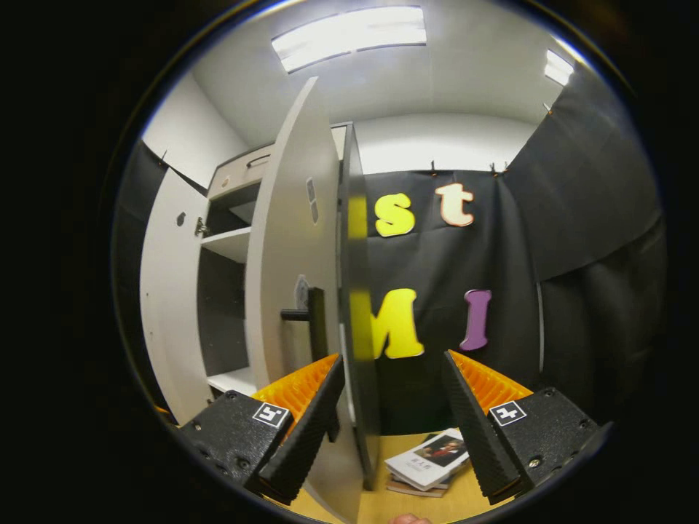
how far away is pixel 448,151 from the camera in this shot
Pixel 448,151 sits about 108.2 cm away.
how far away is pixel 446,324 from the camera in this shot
Pixel 446,324 sits about 75.4 cm away.
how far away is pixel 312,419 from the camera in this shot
Pixel 312,419 sits about 7.5 cm away.
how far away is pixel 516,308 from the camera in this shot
Pixel 516,308 sits about 71.7 cm away.
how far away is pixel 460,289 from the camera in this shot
Pixel 460,289 sits about 77.8 cm away.
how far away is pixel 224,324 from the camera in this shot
Pixel 224,324 sits about 66.1 cm away.
